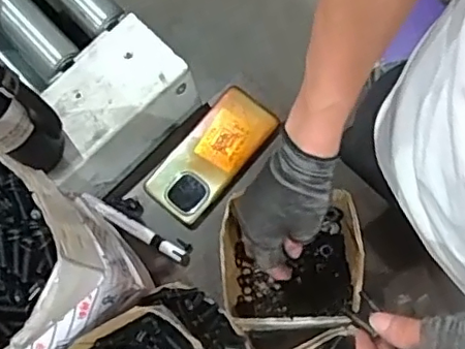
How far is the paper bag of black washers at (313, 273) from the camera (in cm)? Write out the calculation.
Edges: (219, 261), (365, 261)
Real size across the line of sight ≈ 15.4 cm
Apparent size = 365 - 219 = 146 px
Focal length ≈ 590 px
Depth = focal length * real size / apparent size = 590 * 15.4 / 146 = 62.2 cm
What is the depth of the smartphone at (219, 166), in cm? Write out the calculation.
Edges: (259, 104), (165, 210)
Real size across the line of sight ≈ 16.6 cm
Apparent size = sqrt((259 - 165)^2 + (210 - 104)^2) = 142 px
Depth = focal length * real size / apparent size = 590 * 16.6 / 142 = 69.0 cm
